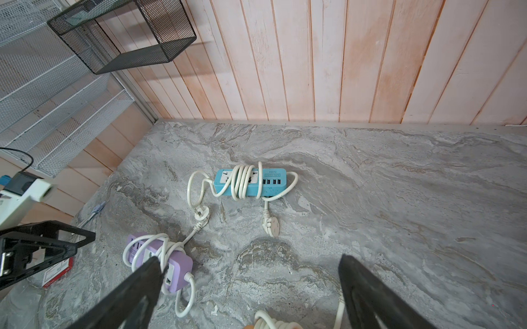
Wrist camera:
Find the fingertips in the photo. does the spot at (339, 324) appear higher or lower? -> lower
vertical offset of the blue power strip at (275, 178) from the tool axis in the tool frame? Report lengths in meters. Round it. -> 0.12 down
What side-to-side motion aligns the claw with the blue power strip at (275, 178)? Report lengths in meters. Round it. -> 0.05 to the right
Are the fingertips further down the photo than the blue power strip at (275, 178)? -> yes
